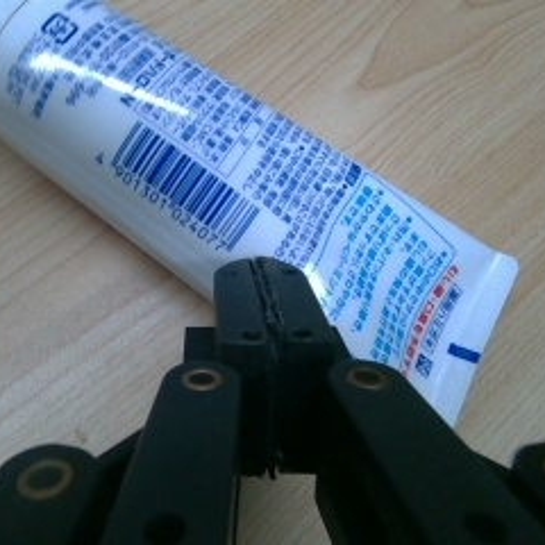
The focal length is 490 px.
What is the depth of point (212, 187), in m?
0.11
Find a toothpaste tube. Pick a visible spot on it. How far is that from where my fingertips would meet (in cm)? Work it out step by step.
Where the fingertips would meet: pixel (246, 281), depth ≈ 11.2 cm
Toothpaste tube: pixel (210, 178), depth ≈ 10.9 cm
Forward = object depth - fingertip depth = 10.9 - 11.2 = -0.3 cm
Right of the fingertips ≈ -0.8 cm
Down from the fingertips ≈ -2.3 cm
Straight-line distance = √(forward² + right² + down²) = √((-0.3)² + (-0.8)² + (-2.3)²) = 2.5 cm
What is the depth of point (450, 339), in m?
0.11
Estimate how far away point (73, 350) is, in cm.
11.8
